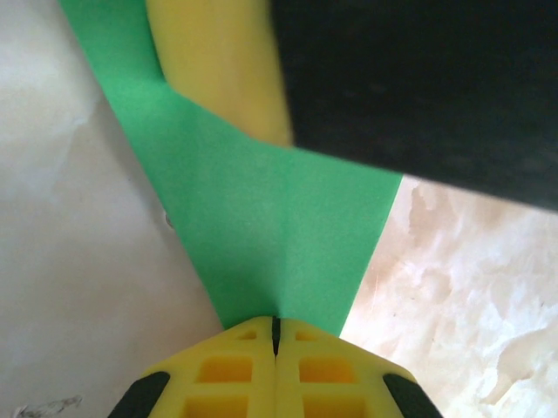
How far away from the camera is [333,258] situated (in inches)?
3.96

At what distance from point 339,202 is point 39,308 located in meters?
0.077

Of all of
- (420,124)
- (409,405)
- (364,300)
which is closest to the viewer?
(420,124)

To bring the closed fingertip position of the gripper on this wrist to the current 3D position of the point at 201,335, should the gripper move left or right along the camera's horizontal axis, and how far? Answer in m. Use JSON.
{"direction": "left", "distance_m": 0.019}

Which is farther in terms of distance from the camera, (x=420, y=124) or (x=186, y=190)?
(x=186, y=190)

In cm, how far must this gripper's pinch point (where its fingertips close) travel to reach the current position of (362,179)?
5.1

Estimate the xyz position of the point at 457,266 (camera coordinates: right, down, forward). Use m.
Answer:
(0.068, 0.020, 0.126)

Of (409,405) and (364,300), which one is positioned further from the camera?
(364,300)

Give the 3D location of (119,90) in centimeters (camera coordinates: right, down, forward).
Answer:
(-3.2, -2.5, 7.0)

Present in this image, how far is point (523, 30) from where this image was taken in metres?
0.024

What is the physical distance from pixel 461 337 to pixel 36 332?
141mm

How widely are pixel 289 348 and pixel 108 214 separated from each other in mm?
48

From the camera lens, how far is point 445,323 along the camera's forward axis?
128mm

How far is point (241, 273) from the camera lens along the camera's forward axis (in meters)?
0.089

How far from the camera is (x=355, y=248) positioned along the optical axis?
0.339ft

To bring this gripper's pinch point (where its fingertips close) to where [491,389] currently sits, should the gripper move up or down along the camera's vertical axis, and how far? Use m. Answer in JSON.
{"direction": "down", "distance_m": 0.044}

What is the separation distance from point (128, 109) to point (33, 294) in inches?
1.70

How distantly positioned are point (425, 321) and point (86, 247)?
4.40 inches

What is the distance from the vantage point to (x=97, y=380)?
78mm

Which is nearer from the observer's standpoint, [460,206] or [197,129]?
[197,129]

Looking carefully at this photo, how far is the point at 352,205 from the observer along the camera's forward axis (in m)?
0.101

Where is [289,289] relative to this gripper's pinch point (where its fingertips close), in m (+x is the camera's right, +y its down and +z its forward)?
(0.004, -0.013, 0.002)

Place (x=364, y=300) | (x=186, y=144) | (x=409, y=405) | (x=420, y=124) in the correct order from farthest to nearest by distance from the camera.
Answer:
(x=364, y=300), (x=186, y=144), (x=409, y=405), (x=420, y=124)

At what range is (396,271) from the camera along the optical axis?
0.370 feet

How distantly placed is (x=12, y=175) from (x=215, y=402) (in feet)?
0.188

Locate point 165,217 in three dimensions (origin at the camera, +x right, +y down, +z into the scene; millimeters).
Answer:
(-25, 1, 79)

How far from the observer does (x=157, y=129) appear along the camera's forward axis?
0.246 ft
